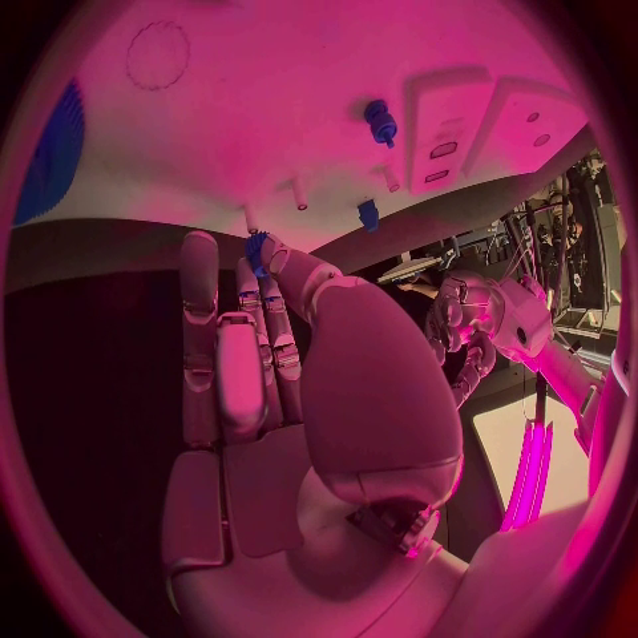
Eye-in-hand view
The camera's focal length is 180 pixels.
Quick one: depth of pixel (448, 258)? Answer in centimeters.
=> It's 106.2 cm away.
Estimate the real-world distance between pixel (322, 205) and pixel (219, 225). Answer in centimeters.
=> Looks like 9.3 cm.
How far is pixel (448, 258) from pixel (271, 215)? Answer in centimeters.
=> Approximately 140.0 cm.
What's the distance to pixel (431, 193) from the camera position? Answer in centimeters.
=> The camera is 16.6 cm from pixel (431, 193).
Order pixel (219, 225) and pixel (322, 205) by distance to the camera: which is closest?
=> That's pixel (219, 225).
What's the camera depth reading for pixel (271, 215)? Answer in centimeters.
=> The camera is 14.6 cm from pixel (271, 215).
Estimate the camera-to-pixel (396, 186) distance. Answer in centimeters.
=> It's 12.0 cm away.
